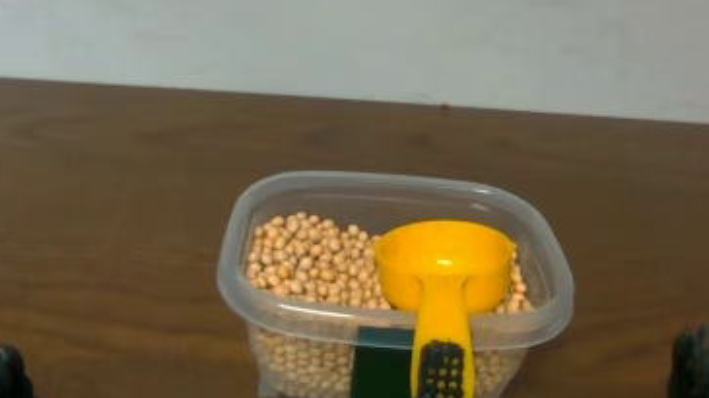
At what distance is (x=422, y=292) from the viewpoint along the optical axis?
0.873ft

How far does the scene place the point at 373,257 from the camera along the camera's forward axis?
0.328 m

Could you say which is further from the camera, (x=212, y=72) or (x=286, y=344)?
(x=212, y=72)

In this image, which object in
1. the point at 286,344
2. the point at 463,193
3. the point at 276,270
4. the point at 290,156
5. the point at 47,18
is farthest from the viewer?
the point at 47,18

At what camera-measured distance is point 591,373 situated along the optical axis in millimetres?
335

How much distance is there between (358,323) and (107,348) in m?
0.153

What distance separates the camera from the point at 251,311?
26.1 cm

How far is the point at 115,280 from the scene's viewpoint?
37.3 centimetres

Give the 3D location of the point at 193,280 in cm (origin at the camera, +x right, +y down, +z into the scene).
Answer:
(-9.7, 4.9, 37.7)

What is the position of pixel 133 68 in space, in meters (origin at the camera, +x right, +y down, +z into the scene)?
(-0.215, -0.126, 0.601)

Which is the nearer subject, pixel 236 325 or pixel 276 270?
pixel 276 270

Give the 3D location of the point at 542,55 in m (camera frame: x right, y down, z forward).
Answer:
(0.178, -0.137, 0.601)

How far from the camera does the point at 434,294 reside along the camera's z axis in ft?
0.859

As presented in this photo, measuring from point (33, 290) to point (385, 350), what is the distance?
0.223 m

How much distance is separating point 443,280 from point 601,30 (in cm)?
41.8

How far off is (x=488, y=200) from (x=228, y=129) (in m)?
0.283

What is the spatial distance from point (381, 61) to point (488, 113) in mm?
116

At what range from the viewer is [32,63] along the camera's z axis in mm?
595

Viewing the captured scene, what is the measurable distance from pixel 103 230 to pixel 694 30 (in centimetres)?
54.4

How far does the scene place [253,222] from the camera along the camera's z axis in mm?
316

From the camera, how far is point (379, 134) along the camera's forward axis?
56.2 centimetres

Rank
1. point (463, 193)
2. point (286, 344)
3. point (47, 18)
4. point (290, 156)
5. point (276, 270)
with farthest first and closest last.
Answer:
point (47, 18) → point (290, 156) → point (463, 193) → point (276, 270) → point (286, 344)
